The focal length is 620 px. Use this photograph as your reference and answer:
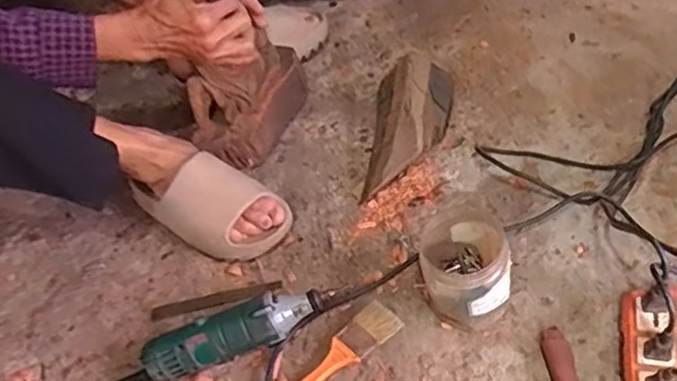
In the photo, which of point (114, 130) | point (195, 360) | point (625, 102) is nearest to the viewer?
point (195, 360)

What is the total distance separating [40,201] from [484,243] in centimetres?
61.4

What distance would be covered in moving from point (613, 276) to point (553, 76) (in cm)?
36.9

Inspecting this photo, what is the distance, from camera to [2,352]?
79.3cm

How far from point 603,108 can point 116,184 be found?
630 millimetres

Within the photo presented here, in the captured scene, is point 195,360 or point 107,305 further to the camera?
point 107,305

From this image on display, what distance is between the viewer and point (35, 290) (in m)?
0.85

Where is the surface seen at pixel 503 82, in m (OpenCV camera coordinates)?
(0.251, -0.162, 0.935)

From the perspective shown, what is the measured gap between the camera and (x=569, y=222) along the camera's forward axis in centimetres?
74.1

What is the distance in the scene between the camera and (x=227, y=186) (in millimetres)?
785

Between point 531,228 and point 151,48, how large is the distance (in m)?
0.48

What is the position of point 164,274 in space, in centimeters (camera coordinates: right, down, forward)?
(-20.7, 10.8, 82.7)

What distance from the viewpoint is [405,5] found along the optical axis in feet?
3.57

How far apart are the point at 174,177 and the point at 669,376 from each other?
59.4 cm

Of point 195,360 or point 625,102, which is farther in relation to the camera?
point 625,102

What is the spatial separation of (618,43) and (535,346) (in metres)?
0.55

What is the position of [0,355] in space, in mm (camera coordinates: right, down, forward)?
(-376, 194, 792)

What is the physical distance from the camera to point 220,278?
31.88 inches

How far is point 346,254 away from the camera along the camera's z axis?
0.78 metres

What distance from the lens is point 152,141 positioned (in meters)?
0.80

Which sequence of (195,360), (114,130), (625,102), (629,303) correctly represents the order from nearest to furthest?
(629,303)
(195,360)
(114,130)
(625,102)

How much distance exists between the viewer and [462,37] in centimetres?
101.5

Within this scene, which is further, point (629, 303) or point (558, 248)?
point (558, 248)
